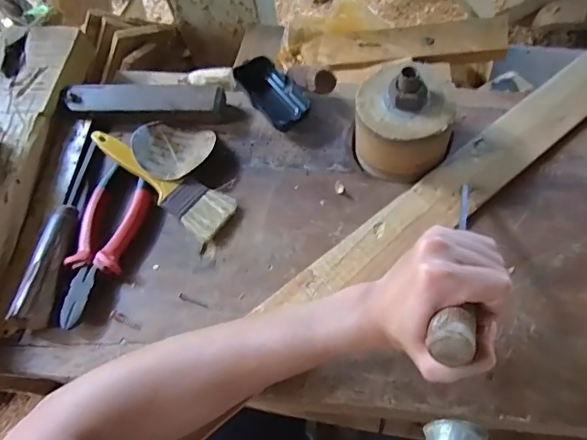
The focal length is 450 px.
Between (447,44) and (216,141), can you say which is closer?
(216,141)

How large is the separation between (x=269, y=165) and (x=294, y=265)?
0.125 m

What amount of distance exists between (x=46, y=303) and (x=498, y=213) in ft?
1.475

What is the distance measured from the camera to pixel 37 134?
1.731 ft

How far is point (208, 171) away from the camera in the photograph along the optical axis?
1.621ft

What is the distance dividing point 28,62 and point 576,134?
649mm

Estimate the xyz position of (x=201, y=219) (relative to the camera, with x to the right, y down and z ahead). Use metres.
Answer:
(-0.093, 0.000, 0.468)

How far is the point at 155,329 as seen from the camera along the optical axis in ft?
1.443

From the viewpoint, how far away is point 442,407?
376mm

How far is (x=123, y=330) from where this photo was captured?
43.9 cm

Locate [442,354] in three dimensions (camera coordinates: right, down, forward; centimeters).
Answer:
(9.0, 8.2, 26.6)

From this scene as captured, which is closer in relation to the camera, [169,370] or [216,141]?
[169,370]

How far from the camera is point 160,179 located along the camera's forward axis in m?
0.491

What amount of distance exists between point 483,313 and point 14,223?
1.519 ft

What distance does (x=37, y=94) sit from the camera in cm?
55.1

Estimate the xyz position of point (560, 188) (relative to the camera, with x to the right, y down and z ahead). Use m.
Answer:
(0.280, -0.033, 0.449)

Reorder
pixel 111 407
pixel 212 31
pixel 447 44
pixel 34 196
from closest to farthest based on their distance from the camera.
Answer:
pixel 111 407, pixel 34 196, pixel 447 44, pixel 212 31

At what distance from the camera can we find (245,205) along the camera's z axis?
486 millimetres

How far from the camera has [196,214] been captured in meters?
0.472

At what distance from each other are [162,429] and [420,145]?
33.2 cm

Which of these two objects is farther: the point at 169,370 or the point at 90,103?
the point at 90,103

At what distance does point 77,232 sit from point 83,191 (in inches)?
2.12

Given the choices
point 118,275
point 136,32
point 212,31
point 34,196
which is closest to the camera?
point 118,275
